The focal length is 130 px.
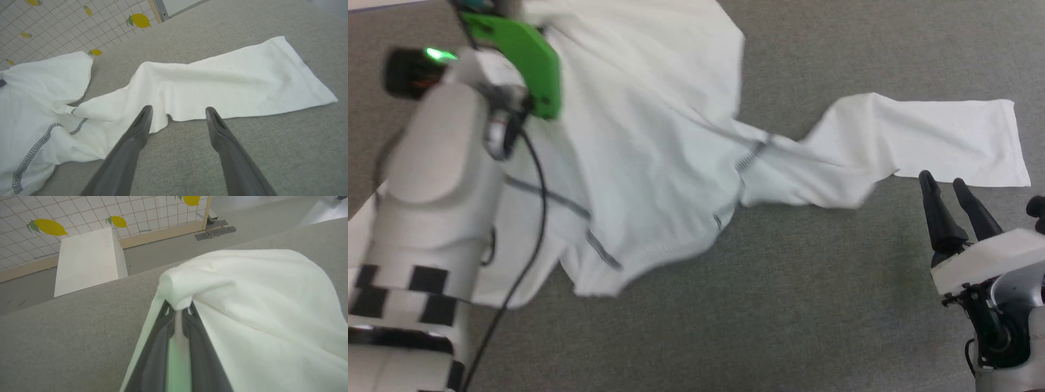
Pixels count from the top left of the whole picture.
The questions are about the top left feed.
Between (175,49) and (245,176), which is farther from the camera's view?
(175,49)

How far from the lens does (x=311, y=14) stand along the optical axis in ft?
0.653

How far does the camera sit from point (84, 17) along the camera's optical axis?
0.655m

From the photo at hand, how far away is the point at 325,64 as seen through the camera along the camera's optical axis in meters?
0.150

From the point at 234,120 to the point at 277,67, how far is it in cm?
8.5

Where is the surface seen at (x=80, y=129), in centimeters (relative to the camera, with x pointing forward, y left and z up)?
(19.4, 13.8, -4.6)

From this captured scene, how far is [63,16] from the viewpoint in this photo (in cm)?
63.2

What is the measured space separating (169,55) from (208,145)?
0.158 metres

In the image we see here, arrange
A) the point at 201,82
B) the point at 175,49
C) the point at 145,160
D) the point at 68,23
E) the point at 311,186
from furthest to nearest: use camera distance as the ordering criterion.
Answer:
1. the point at 68,23
2. the point at 175,49
3. the point at 201,82
4. the point at 145,160
5. the point at 311,186

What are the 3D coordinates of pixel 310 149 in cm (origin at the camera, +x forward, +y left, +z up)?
(11.5, -12.2, -4.7)

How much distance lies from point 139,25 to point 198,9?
552 millimetres

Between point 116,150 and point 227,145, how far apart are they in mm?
61

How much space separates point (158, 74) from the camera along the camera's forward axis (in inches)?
7.48

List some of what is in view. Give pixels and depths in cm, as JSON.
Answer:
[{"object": "sleeve", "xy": [231, 79], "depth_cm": 16.7}]

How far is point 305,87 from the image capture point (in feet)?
0.460

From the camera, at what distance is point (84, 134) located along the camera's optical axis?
18.9 cm

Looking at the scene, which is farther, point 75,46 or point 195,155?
point 75,46

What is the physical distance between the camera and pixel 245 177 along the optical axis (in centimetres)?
6.1
